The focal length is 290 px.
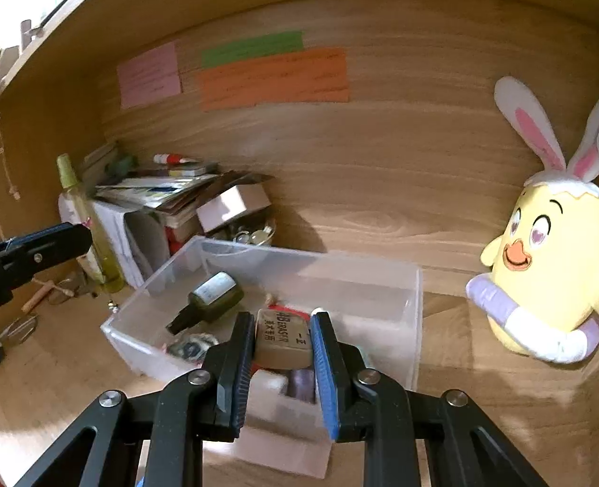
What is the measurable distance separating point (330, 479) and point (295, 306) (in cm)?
20.2

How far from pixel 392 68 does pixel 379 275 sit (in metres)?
0.223

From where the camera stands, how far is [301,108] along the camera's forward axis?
32.8cm

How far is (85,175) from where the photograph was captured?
1.196 ft

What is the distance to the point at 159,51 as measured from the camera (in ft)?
1.104

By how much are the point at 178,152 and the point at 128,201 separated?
0.137 meters

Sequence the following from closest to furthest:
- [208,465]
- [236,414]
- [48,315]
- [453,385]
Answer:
[236,414] < [208,465] < [453,385] < [48,315]

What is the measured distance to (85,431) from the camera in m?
0.046

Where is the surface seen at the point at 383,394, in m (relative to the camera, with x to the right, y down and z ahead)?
(0.023, 0.040, 0.069)

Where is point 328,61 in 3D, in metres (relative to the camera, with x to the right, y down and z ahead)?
(0.036, -0.206, 0.285)

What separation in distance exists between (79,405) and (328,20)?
0.506 metres

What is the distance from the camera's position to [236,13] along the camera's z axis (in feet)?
0.910

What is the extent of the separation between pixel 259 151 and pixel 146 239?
7.44 inches

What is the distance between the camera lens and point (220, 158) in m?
0.404

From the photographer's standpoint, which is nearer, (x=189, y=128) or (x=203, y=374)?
(x=203, y=374)

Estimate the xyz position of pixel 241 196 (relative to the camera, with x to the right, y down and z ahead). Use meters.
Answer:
(-0.070, -0.056, 0.343)

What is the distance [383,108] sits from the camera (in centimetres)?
29.4

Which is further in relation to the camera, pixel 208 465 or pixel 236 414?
pixel 208 465

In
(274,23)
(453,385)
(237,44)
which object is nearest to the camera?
(453,385)

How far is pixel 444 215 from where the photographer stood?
33.1cm

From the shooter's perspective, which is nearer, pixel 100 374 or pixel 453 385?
pixel 453 385

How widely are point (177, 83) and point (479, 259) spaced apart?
0.492 m

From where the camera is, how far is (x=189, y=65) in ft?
1.109
